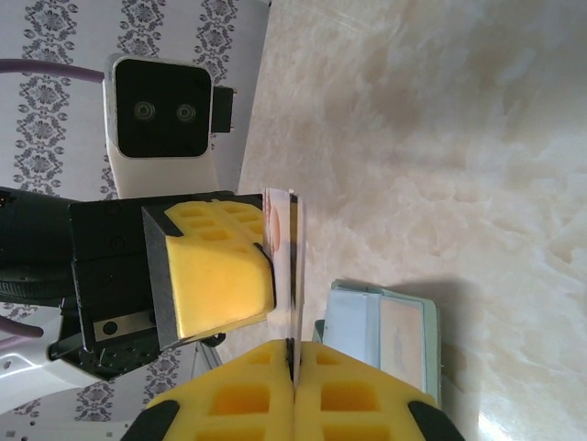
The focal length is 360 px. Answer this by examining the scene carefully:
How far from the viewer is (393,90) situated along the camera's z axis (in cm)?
33.4

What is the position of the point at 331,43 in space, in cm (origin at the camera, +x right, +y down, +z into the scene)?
(4.7, -22.4, 44.4)

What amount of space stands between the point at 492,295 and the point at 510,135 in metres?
0.104

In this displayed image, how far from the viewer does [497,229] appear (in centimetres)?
23.4

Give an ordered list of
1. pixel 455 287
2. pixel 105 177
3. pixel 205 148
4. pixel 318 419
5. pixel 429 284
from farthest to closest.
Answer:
pixel 105 177 → pixel 429 284 → pixel 455 287 → pixel 205 148 → pixel 318 419

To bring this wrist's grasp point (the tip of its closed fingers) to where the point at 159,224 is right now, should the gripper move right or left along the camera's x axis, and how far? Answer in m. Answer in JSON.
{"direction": "left", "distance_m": 0.047}

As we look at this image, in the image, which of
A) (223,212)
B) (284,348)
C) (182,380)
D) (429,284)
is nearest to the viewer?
(284,348)

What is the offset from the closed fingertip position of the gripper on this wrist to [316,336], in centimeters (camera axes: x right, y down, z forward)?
(2.5, 8.7, 29.9)

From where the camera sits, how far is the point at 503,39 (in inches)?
9.56

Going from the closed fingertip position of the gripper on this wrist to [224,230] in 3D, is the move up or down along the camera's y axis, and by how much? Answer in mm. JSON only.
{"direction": "up", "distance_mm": 33}

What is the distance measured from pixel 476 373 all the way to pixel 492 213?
106 millimetres

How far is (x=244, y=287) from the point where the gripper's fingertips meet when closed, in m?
0.028

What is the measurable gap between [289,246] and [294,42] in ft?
1.722

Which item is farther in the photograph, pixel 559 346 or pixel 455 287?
pixel 455 287

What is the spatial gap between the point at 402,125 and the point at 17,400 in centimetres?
39.1

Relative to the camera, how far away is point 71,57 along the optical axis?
61.8 centimetres

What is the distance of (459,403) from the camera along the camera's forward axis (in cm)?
24.4

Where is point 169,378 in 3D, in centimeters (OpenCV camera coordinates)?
(-29.0, 36.0, 83.6)

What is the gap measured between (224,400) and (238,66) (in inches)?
30.36

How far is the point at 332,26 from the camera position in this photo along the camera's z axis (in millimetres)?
446

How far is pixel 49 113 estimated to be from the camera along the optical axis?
623mm

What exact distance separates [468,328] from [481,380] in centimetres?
3.3

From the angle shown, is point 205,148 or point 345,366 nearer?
point 345,366

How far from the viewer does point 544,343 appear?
0.202m

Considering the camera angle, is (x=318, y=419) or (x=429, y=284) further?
(x=429, y=284)

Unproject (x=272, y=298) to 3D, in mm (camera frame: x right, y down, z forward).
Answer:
(-6, 22, 110)

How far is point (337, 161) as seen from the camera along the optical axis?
406mm
